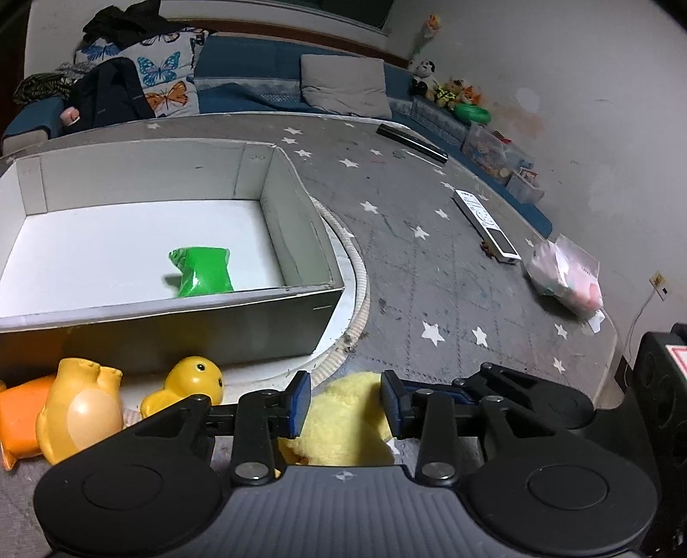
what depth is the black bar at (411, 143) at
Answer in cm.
61.2

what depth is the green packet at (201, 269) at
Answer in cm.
19.7

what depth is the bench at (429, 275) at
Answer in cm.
33.5

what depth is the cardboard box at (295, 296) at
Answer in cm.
17.1

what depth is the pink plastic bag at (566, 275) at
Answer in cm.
35.0

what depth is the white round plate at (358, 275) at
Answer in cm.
30.1

